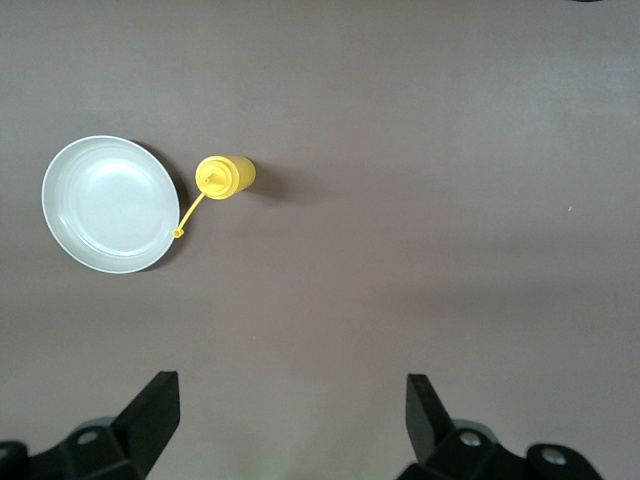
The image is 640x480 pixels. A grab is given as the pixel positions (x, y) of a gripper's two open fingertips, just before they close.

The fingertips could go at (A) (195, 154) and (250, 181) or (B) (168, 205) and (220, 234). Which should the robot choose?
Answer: A

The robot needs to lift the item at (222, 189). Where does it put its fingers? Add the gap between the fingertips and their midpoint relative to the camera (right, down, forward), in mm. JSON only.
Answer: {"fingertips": [[199, 222], [230, 153]], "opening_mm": 87, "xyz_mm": [-121, -60, 436]}

